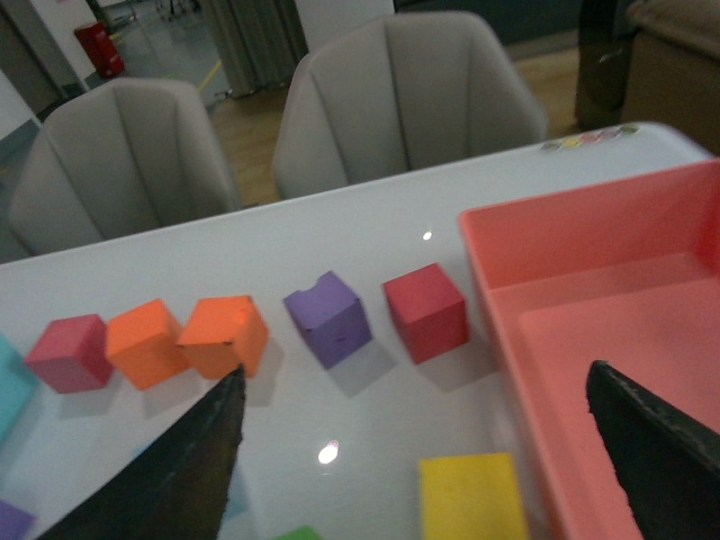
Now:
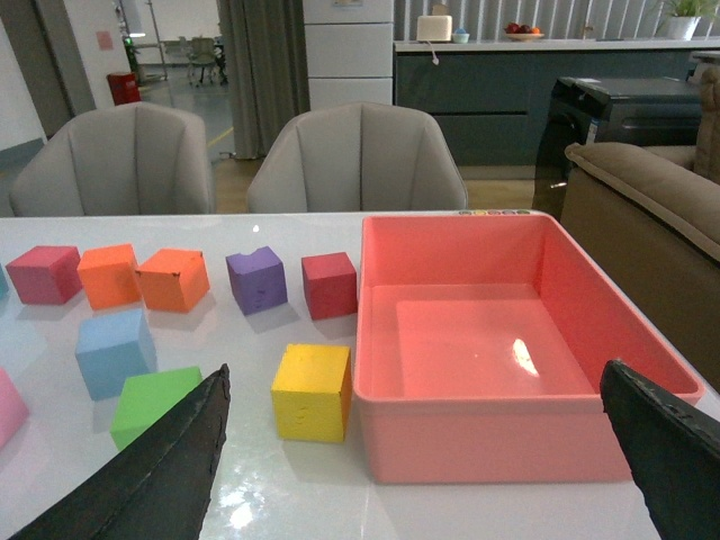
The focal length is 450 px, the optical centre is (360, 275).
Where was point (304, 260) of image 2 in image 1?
[387, 287]
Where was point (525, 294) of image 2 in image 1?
[688, 270]
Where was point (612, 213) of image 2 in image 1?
[704, 84]
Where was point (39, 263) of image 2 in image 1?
[62, 351]
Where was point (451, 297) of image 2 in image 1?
[587, 294]
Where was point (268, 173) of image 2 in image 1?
[291, 140]
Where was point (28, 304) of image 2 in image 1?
[65, 394]
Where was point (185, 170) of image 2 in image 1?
[192, 156]
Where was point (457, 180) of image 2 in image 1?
[527, 98]
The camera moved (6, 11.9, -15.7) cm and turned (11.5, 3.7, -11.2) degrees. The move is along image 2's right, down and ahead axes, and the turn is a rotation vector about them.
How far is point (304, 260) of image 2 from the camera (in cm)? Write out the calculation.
Same point in image 1: (387, 287)
Lens distortion: small
With the camera's turn undone = (387, 287) rotated by (-11.5, -3.7, 11.2) degrees = (346, 381)
Disparity in y = 381 - 260 = 121 px
Pixels from centre = 381 - 275 = 106 px
Depth = (focal length * move down - pixels from centre * move ahead) / disparity = (450 * 11.9 - 106 * (-15.7)) / 121 = (5355 - (-1664.2)) / 121 = 7019.2 / 121 = 58.0 cm
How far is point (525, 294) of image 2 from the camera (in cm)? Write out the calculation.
Same point in image 1: (688, 270)
Lens distortion: small
With the camera's turn undone = (688, 270) rotated by (-11.5, -3.7, 11.2) degrees = (641, 420)
Disparity in y = 420 - 294 = 126 px
Pixels from centre = 420 - 275 = 145 px
Depth = (focal length * move down - pixels from centre * move ahead) / disparity = (450 * 11.9 - 145 * (-15.7)) / 126 = (5355 - (-2276.5)) / 126 = 7631.5 / 126 = 60.6 cm
